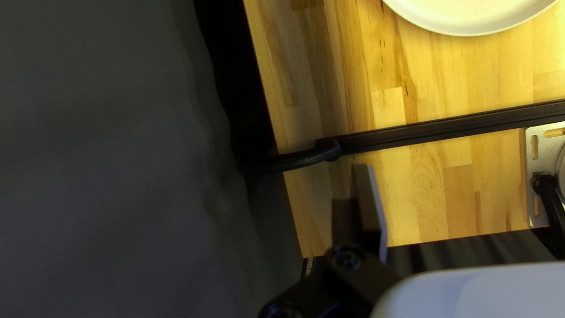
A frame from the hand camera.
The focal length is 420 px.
Give me the range from the camera to pixel [54, 295]. Tell me briefly.
About 11.7 inches from the camera.
What's the camera's distance to pixel [443, 295]? Tell me briefly.
About 2.8 inches from the camera.
Which is more close to camera, pixel [100, 130] or pixel [318, 299]? Answer in a sentence.
The nearer one is pixel [318, 299].
Please give distance of pixel [100, 130] from pixel [443, 295]. Tell me briefly.
approx 13.8 inches
What's the camera depth reading for pixel [130, 42]? Answer in a sentence.
It's about 17.1 inches away.
What's the as-the-crow-flies distance from pixel [130, 42] to pixel [70, 115]? Answer in a sentence.
My estimate is 4.9 inches.
What's the straight distance from pixel [520, 2] over to pixel [54, 295]? Answer in a sentence.
It comes to 19.1 inches.
Tell me how far into the scene pixel [70, 115] sits, measured from the camera. Tell me briefly.
13.4 inches from the camera.
